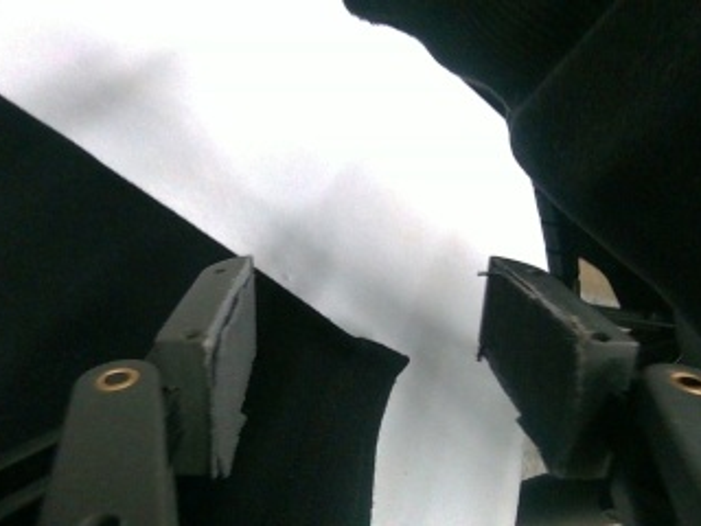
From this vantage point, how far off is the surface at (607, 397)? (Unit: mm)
Around 71 millimetres.

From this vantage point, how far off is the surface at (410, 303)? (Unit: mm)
Around 199 millimetres.

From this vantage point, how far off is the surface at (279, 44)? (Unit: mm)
Around 225 millimetres.

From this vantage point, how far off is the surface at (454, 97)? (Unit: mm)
Around 299 millimetres.

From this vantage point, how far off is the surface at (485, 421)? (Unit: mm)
Around 193 millimetres.

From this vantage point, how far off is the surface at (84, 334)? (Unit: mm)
Around 122 millimetres.

